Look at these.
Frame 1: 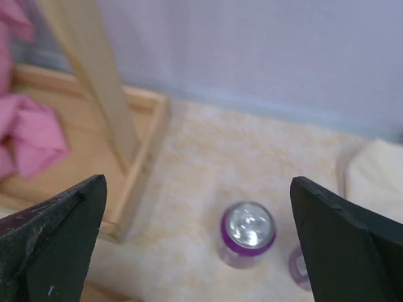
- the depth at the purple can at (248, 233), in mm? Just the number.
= 352
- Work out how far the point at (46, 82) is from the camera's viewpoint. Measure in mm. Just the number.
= 557
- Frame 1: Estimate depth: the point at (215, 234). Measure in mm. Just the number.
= 465
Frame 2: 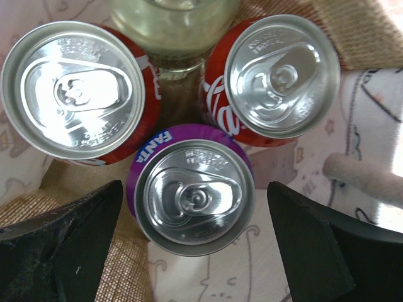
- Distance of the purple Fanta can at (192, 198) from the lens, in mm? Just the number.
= 109
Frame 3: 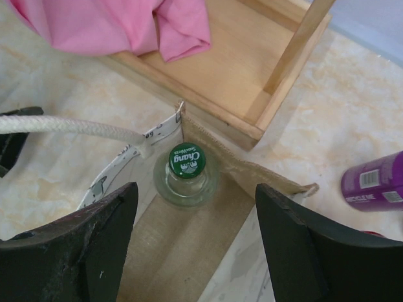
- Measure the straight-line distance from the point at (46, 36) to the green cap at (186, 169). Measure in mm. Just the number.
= 221
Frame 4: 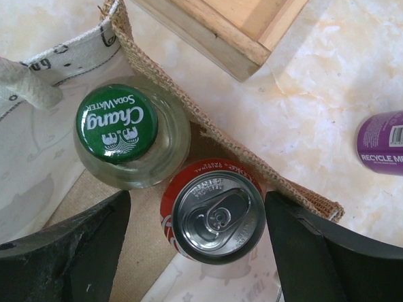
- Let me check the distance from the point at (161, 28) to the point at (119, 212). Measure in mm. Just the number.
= 194
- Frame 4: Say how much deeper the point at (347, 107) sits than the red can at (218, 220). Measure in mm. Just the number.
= 140
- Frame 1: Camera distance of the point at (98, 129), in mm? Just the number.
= 547
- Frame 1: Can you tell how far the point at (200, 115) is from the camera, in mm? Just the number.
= 568
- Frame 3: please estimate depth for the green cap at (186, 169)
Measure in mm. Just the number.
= 180
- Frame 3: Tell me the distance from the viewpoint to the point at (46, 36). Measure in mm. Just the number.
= 266
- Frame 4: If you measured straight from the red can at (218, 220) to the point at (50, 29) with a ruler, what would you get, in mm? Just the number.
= 229
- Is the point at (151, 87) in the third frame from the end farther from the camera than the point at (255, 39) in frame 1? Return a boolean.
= false
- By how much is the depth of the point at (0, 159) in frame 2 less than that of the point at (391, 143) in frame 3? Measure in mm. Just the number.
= 246
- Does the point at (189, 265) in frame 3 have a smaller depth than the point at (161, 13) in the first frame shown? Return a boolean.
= true
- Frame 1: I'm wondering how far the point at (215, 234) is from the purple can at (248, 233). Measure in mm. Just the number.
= 121
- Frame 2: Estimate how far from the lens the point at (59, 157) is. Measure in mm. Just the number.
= 101
